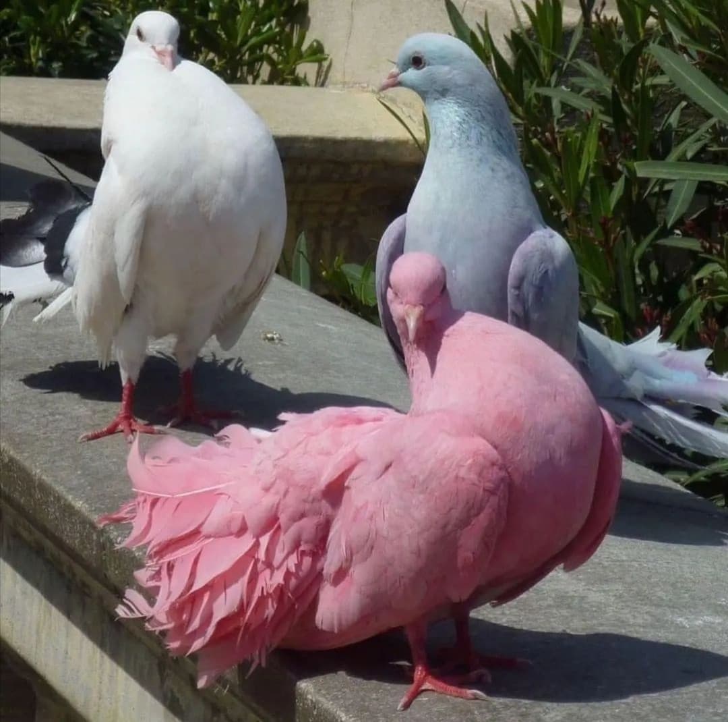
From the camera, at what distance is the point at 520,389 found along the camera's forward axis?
7.20 feet

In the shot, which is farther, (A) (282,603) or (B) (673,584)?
(B) (673,584)

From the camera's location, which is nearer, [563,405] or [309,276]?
[563,405]

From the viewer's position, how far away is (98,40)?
28.5 feet

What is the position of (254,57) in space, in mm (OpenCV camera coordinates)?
(-627, -1735, 8062)

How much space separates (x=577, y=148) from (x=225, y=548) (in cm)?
286

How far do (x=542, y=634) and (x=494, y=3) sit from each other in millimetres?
4134

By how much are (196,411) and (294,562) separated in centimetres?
165

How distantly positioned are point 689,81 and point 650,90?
672mm

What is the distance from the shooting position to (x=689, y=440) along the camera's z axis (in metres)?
3.74

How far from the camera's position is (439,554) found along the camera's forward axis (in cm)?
212

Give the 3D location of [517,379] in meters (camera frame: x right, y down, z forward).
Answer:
(0.24, 0.03, 2.21)

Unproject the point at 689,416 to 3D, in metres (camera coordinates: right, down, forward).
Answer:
(0.89, 0.15, 3.87)

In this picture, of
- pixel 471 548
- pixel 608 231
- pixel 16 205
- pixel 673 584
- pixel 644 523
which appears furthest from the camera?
pixel 16 205

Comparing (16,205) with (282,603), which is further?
(16,205)

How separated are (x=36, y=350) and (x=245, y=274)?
1.00m

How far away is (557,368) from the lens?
2.27 metres

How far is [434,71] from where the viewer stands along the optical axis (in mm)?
3387

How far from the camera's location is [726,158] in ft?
17.0

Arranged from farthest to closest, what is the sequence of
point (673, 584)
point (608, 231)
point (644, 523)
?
point (608, 231) > point (644, 523) > point (673, 584)

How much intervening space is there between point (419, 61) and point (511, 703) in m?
1.74

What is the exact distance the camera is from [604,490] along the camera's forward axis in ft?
7.50

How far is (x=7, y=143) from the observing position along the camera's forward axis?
7000 mm
